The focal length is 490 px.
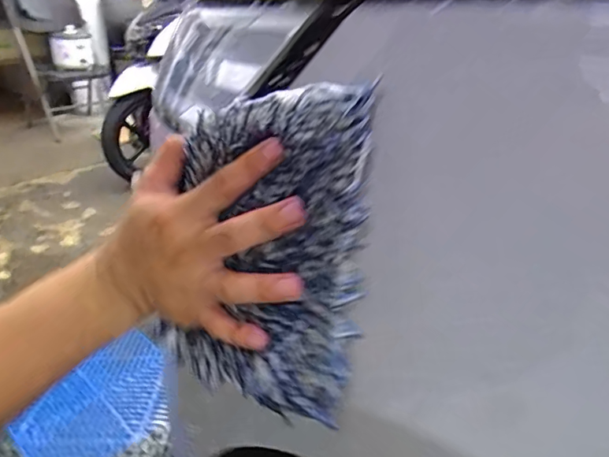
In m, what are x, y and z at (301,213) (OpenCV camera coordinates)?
(-0.002, -0.008, 0.270)

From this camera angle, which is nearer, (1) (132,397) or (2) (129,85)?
(1) (132,397)

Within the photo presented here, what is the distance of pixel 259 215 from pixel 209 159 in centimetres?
6.4

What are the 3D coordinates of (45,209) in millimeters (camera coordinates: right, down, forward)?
(-1098, -79, 2106)

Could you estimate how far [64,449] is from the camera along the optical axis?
108.5cm

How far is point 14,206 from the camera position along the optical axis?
2.06 meters

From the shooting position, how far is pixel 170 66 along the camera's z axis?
1.615ft

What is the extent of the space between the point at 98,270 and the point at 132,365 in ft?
3.50

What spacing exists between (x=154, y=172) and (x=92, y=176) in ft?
7.11

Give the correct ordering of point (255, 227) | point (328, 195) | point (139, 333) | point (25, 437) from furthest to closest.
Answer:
point (139, 333)
point (25, 437)
point (255, 227)
point (328, 195)

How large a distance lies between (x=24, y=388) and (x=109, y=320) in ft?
0.21

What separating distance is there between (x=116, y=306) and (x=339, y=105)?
0.21m

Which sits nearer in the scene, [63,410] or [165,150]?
[165,150]

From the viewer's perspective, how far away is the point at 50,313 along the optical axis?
339 mm

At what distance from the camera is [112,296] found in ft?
1.13

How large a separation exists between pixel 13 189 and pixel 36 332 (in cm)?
227.6

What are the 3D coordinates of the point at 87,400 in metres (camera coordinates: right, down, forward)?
(-0.529, 0.419, 1.208)

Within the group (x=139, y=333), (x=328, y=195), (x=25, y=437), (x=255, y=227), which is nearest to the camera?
(x=328, y=195)

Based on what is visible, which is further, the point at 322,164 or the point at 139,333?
the point at 139,333

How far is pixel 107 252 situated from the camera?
34.5 cm

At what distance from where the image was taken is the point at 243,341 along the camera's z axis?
0.30 metres

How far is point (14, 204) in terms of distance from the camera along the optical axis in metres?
2.07

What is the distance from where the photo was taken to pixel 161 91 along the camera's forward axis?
1.635 ft
